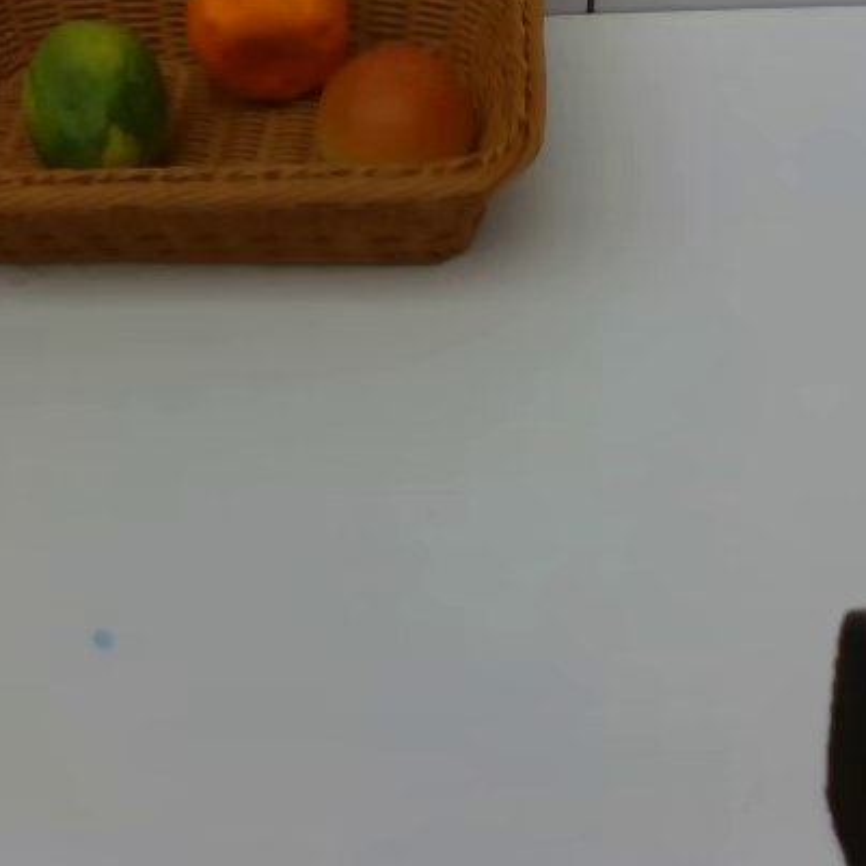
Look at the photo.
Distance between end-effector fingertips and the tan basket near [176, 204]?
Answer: around 38.5 centimeters
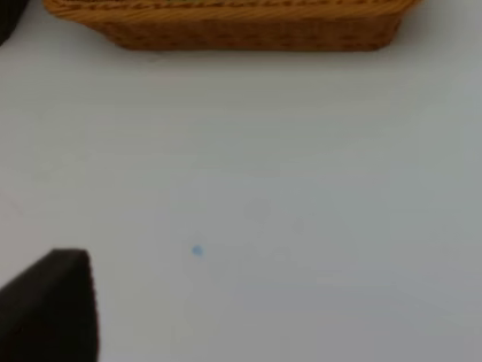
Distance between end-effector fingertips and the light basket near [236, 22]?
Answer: around 39.0 centimeters
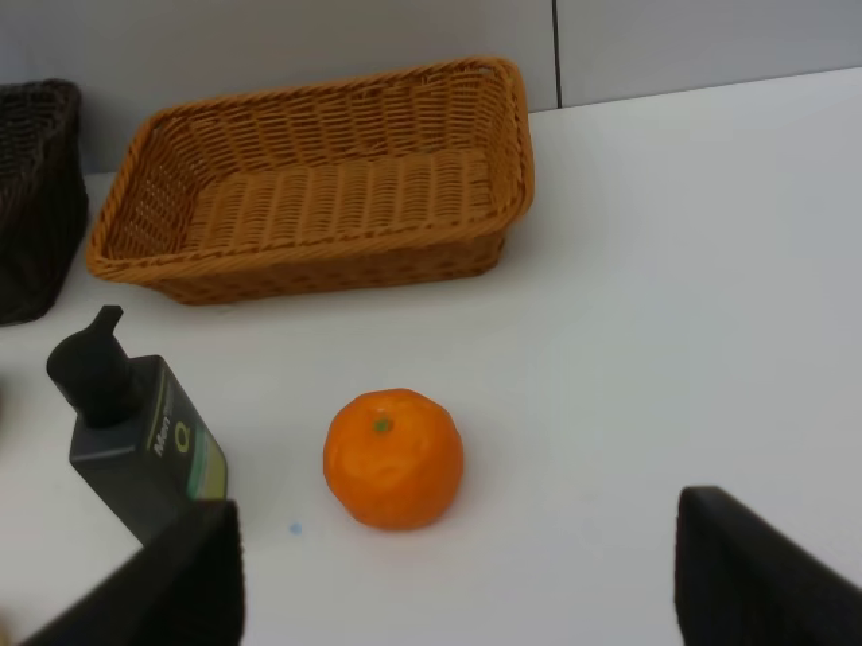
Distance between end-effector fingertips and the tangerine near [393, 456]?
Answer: around 27.3 centimeters
